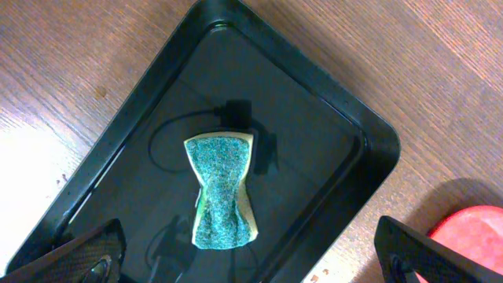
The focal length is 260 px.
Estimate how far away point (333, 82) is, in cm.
18.7
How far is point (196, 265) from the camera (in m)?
0.236
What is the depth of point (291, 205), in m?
0.235
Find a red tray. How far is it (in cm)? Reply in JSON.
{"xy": [471, 228], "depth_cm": 24.9}
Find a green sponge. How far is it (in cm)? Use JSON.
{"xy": [223, 190], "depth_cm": 19.8}
